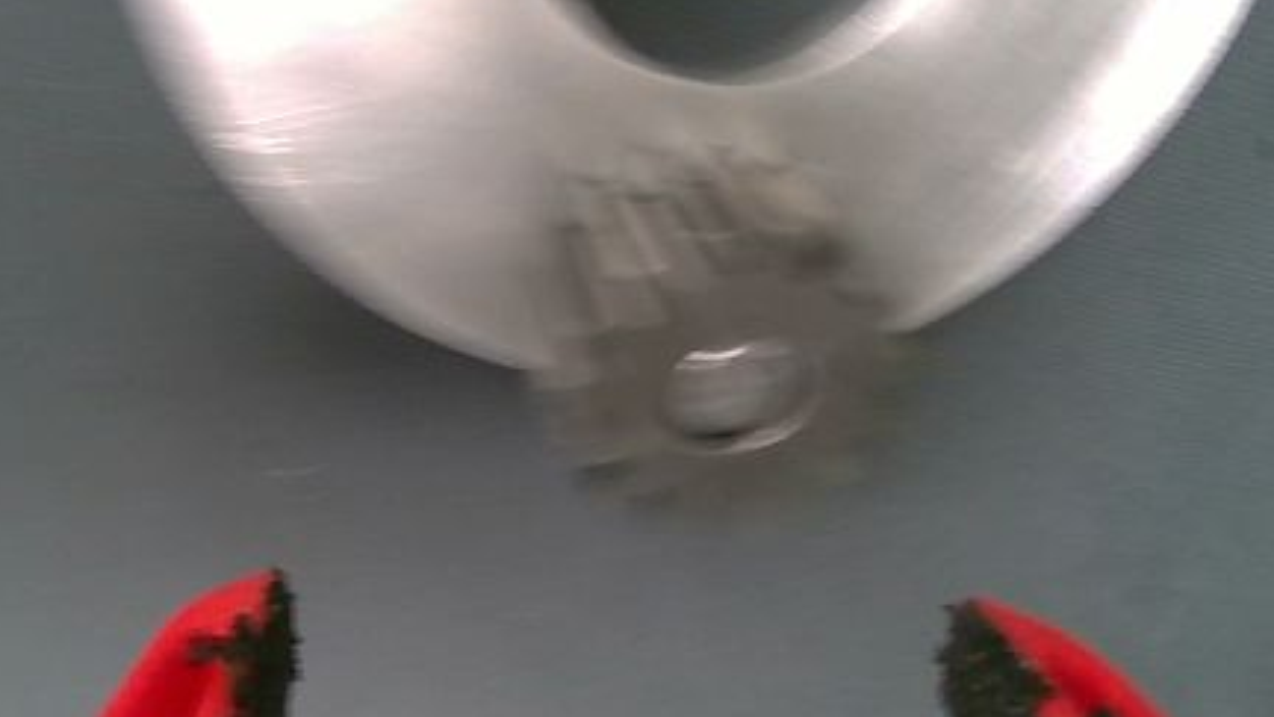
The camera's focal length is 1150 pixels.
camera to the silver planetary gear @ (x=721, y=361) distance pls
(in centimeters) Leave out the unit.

12.9

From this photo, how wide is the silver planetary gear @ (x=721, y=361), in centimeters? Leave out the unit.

4.3

